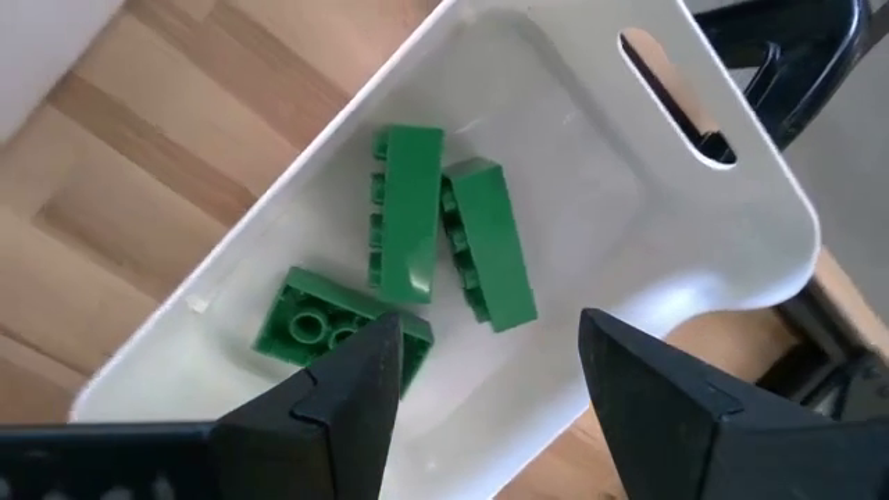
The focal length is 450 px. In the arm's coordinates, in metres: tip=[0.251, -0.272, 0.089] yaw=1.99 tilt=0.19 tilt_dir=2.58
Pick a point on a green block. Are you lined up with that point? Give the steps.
Green block: pixel (477, 207)
Going straight down, the gripper lands at: (451, 251)
Error right in the image ≈ 0.008 m
Error up in the image ≈ 0.018 m
Image right, in the arm's axes = (cos(yaw), sin(yaw)) = (cos(1.99), sin(1.99)) = (-0.407, 0.913)
Image up, in the arm's axes = (-sin(yaw), cos(yaw)) = (-0.913, -0.407)
Move = error right · image right + error up · image up = 0.008 · (-0.407, 0.913) + 0.018 · (-0.913, -0.407) = (-0.020, 0.000) m
Goal = tip + move = (0.251, -0.272) + (-0.020, 0.000) = (0.231, -0.272) m
Length of the move = √((-0.020)² + 0.000²) = 0.02000 m
Lined up (within 0.02 m)? 0.02000 ≥ 0.02, so no
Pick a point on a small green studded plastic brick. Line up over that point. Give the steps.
Small green studded plastic brick: pixel (320, 311)
Going straight down, the gripper lands at: (451, 251)
Error right in the image ≈ -0.053 m
Error up in the image ≈ -0.025 m
Image right, in the arm's axes = (cos(yaw), sin(yaw)) = (cos(1.99), sin(1.99)) = (-0.407, 0.913)
Image up, in the arm's axes = (-sin(yaw), cos(yaw)) = (-0.913, -0.407)
Move = error right · image right + error up · image up = -0.053 · (-0.407, 0.913) + (-0.025) · (-0.913, -0.407) = (0.044, -0.038) m
Goal = tip + move = (0.251, -0.272) + (0.044, -0.038) = (0.295, -0.310) m
Length of the move = √(0.044² + (-0.038)²) = 0.058 m
Lined up before moving (within 0.02 m)? 0.058 ≥ 0.02, so no
